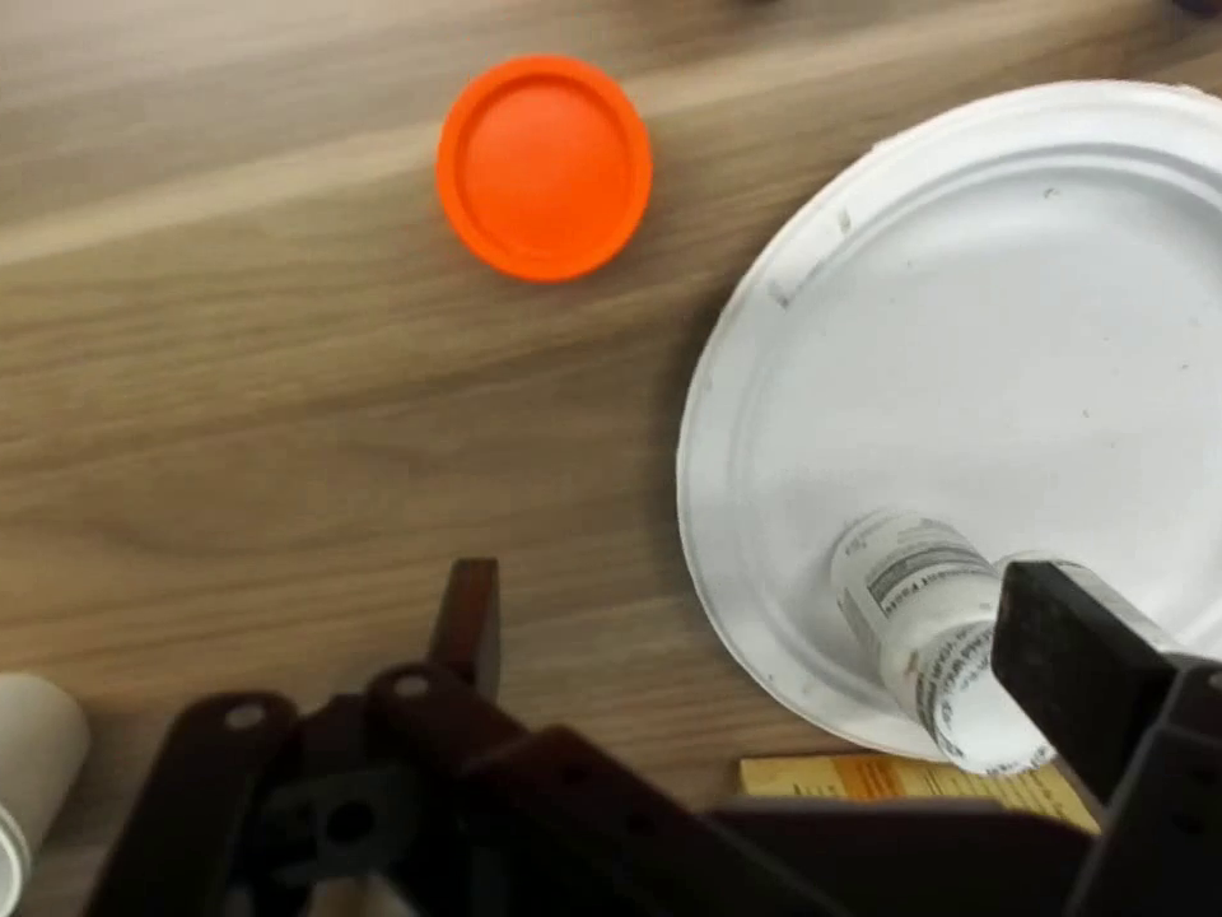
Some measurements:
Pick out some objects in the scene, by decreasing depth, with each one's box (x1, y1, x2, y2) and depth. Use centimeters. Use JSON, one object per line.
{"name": "yellow box", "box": [740, 754, 1099, 833], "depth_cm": 31.9}
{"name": "white pill bottle", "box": [830, 509, 1054, 776], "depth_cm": 26.1}
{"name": "orange round lid", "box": [437, 56, 652, 281], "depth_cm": 22.0}

